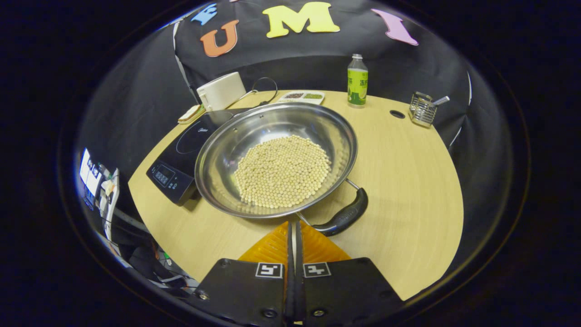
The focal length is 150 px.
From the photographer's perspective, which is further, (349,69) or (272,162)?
(349,69)

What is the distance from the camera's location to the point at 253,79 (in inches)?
25.51

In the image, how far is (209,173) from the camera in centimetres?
23.2

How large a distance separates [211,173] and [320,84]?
0.66m

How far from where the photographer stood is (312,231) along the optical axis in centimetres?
12.1

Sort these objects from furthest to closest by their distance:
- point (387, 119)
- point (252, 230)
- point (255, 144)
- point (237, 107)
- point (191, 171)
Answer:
1. point (237, 107)
2. point (387, 119)
3. point (255, 144)
4. point (191, 171)
5. point (252, 230)

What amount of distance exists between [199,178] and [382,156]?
1.150 ft

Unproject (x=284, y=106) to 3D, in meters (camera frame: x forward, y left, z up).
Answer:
(0.300, 0.016, 0.155)

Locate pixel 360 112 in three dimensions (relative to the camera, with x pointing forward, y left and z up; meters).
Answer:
(0.389, -0.213, 0.192)

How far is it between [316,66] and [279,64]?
0.18m

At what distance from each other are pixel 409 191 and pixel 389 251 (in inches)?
4.99

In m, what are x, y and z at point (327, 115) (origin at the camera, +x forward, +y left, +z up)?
(0.259, -0.069, 0.113)

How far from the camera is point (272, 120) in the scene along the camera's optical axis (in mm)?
314

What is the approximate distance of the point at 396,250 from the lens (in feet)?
0.46

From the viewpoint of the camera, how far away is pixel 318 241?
0.343 feet

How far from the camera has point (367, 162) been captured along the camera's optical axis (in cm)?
26.1

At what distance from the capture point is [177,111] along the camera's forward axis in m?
0.68

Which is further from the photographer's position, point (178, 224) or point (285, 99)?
point (285, 99)

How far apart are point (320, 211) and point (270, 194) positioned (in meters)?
0.09

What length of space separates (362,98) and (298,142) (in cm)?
29.0

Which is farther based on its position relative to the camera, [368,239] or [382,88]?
[382,88]

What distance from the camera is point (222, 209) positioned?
0.16 m

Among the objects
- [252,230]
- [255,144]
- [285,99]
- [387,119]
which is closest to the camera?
[252,230]
